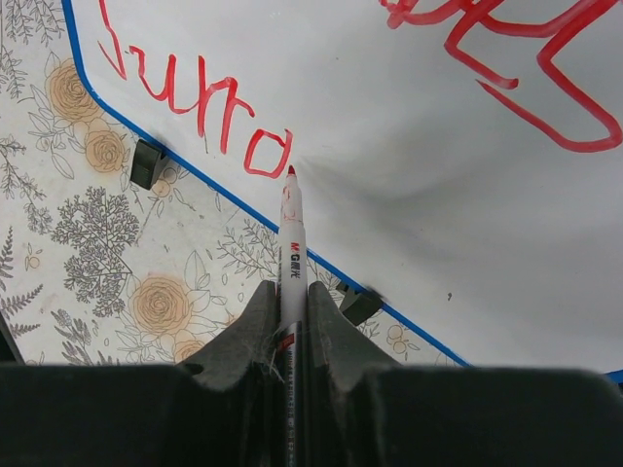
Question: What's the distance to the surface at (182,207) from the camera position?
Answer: about 10.5 inches

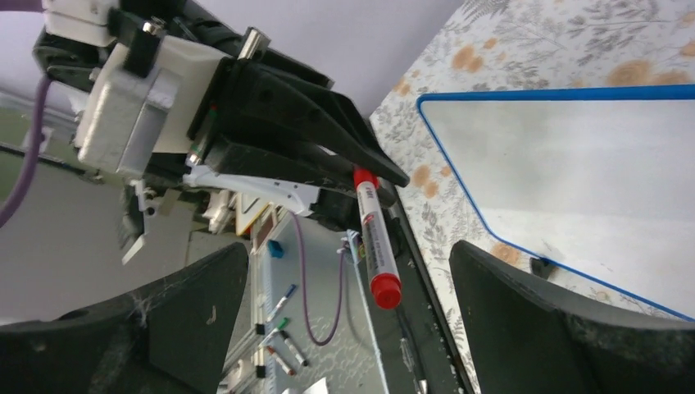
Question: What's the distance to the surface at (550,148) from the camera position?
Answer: about 10.2 inches

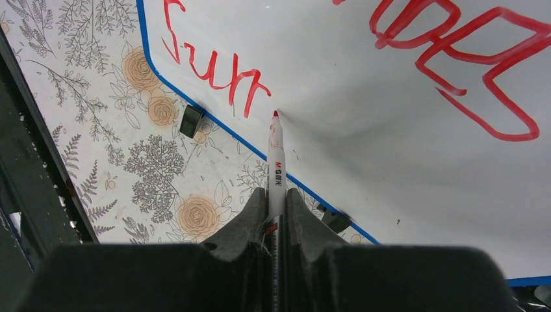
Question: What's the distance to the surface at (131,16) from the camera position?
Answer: about 9.9 inches

